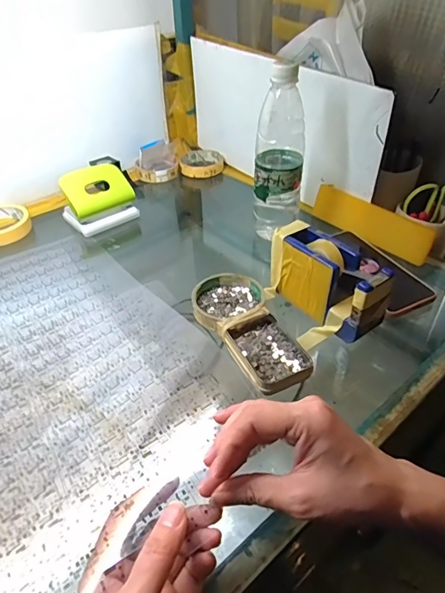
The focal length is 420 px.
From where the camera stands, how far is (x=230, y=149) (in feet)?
2.660

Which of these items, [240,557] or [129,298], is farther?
[129,298]

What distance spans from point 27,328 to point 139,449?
250mm

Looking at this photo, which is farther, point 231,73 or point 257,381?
point 231,73

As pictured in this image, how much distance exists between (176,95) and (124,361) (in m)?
0.633

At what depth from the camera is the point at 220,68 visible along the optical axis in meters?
0.720

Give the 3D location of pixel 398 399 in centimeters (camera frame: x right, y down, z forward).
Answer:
(17.1, 10.0, 40.2)

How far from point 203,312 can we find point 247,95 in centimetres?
43.3

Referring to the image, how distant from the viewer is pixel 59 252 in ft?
1.986

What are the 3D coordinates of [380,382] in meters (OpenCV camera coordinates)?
(0.246, 0.134, 0.646)

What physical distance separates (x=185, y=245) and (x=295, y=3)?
550 mm

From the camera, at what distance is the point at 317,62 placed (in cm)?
65.5

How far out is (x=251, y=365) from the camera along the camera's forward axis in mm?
412

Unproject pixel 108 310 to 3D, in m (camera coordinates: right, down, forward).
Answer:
(-0.136, 0.016, 0.496)

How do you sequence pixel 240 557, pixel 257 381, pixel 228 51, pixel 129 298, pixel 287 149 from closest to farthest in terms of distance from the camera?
pixel 240 557, pixel 257 381, pixel 129 298, pixel 287 149, pixel 228 51

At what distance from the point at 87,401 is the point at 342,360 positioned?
27.1 centimetres

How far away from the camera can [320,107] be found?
598 millimetres

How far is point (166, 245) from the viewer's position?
1.002 m

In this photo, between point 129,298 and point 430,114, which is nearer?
point 129,298

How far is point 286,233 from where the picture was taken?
469 millimetres

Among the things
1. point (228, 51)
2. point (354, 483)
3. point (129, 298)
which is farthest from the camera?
point (228, 51)

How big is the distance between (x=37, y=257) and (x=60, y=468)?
360mm

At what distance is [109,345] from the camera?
44.0cm
